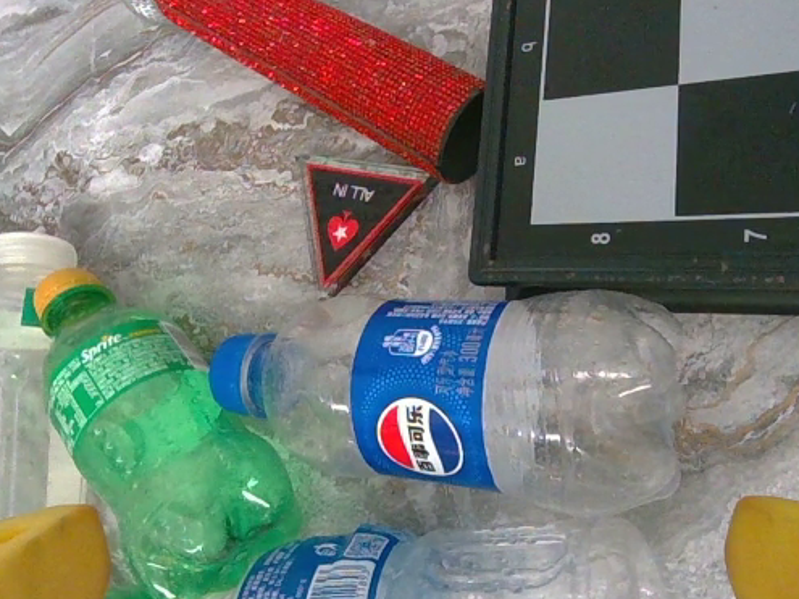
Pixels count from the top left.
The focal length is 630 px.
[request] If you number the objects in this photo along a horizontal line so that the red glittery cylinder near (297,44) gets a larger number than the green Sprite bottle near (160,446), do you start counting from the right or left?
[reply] Left
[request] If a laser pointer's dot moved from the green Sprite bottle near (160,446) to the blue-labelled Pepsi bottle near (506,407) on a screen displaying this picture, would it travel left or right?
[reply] Right
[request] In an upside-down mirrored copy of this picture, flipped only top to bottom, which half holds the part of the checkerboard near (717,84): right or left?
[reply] Right
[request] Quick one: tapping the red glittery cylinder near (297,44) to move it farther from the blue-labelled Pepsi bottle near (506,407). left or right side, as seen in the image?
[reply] Right
